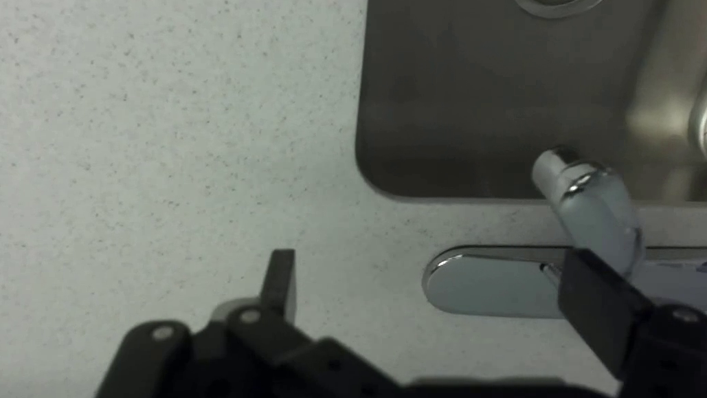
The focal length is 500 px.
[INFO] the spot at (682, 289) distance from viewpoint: 40.6 cm
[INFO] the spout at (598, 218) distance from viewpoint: 19.3 cm
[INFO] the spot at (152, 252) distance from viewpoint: 34.1 cm
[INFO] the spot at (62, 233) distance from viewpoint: 32.2 cm
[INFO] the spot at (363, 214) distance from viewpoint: 34.8 cm
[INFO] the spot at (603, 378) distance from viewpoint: 46.8 cm
